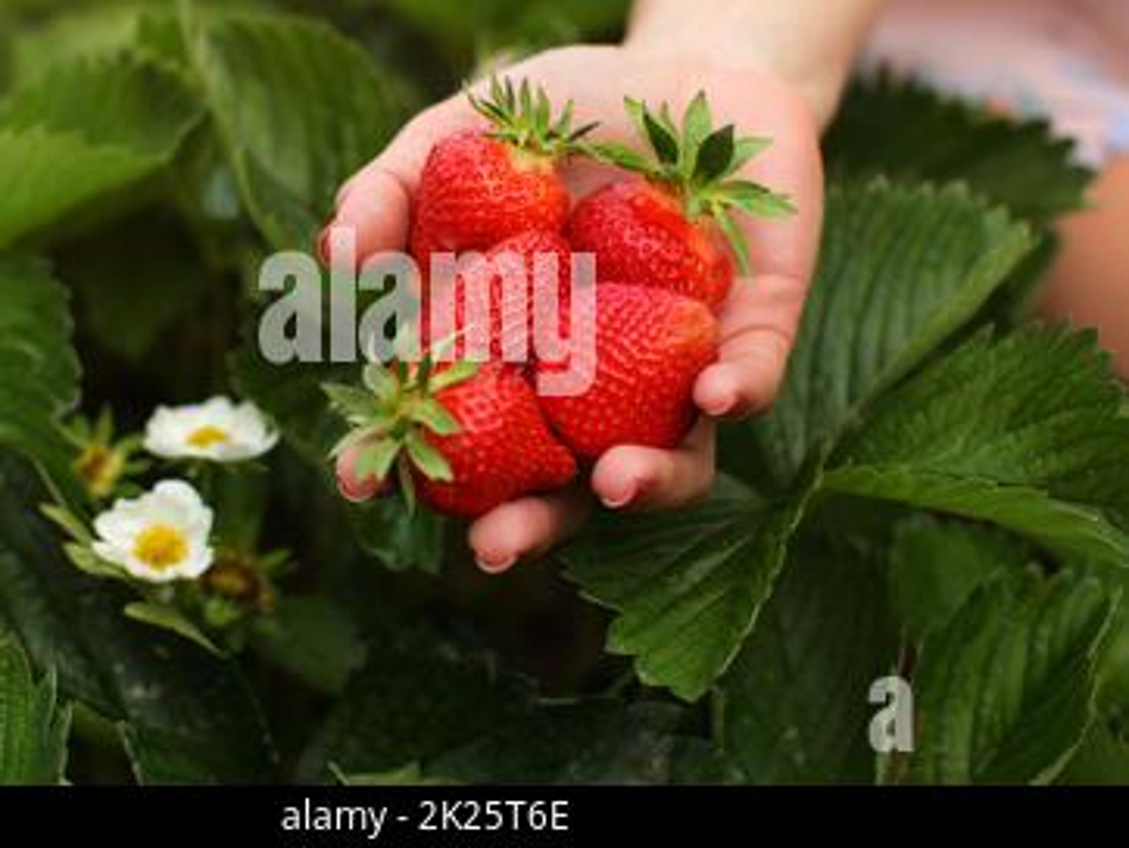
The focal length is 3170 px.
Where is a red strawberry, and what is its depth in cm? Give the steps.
Pixel: (453, 434)
Endpoints: (332, 400), (575, 466)
Apparent size = sqrt((575 - 332)^2 + (466 - 400)^2) = 252 px
Actual size: about 5.0 cm
Depth = focal length * actual size / apparent size = 3170 * 5.0 / 252 = 62.9 cm
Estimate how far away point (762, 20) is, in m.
0.788
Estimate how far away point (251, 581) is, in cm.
74.1
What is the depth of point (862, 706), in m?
0.719
